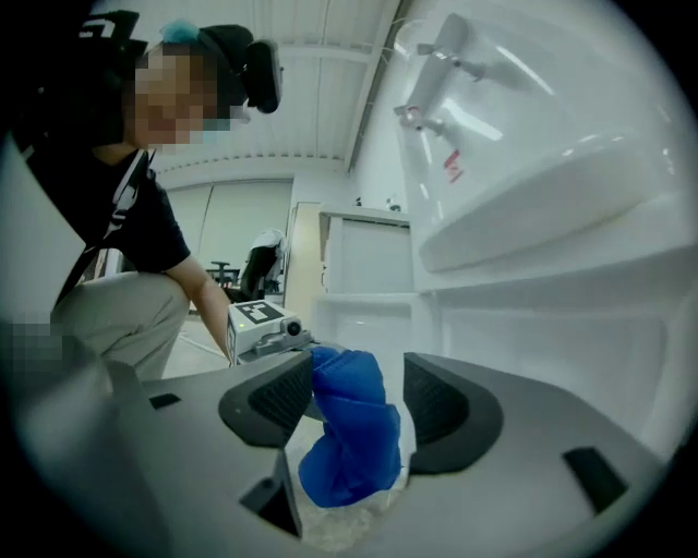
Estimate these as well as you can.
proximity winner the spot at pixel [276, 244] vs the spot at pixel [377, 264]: The spot at pixel [377, 264].
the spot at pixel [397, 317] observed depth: 11.7 inches.
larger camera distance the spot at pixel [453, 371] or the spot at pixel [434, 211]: The spot at pixel [434, 211].
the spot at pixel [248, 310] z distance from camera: 7.7 inches.
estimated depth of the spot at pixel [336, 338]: 15.2 inches.
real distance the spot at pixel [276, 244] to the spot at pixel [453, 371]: 72.9 inches.
